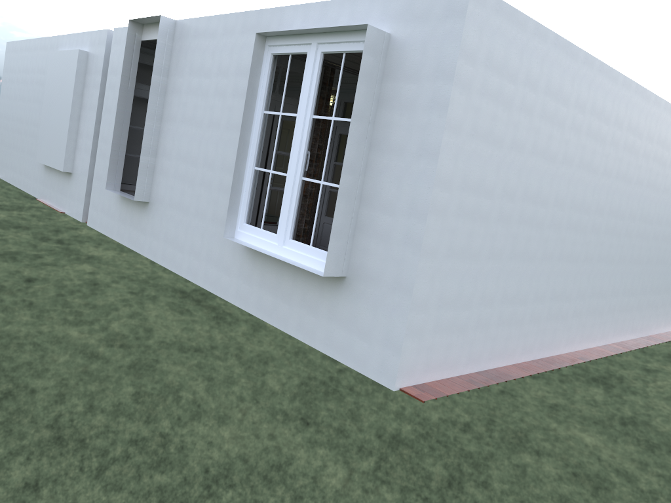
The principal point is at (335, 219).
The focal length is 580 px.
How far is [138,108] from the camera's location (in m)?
9.17

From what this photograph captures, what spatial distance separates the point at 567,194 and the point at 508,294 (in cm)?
123

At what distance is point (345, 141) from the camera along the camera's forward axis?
909 centimetres

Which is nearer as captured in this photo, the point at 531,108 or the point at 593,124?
the point at 531,108

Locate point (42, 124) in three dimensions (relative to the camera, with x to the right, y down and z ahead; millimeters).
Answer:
(-5258, -1704, 10404)

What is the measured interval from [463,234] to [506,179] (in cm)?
68

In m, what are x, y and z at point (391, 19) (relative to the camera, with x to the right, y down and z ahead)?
(0.44, -1.59, 4.61)

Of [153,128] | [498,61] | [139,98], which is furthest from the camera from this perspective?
[139,98]

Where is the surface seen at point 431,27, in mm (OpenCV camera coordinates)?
(713, -1426, 4309)

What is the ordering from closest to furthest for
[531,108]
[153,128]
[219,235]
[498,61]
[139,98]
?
1. [498,61]
2. [531,108]
3. [219,235]
4. [153,128]
5. [139,98]

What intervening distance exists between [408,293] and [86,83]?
7357 millimetres

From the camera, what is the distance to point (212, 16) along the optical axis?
21.7ft

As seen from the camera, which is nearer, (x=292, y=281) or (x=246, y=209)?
(x=292, y=281)

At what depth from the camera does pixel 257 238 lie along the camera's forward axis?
5.49 meters

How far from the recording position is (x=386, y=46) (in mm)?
4595

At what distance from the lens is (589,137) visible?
5718mm

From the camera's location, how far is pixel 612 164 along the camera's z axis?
20.3 ft

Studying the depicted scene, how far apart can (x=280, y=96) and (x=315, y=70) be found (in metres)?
1.74

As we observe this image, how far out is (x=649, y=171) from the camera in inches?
273

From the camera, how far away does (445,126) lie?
4171mm

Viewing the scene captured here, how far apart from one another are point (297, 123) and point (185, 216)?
2.28 metres

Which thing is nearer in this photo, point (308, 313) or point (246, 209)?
point (308, 313)

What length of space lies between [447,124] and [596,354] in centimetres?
381
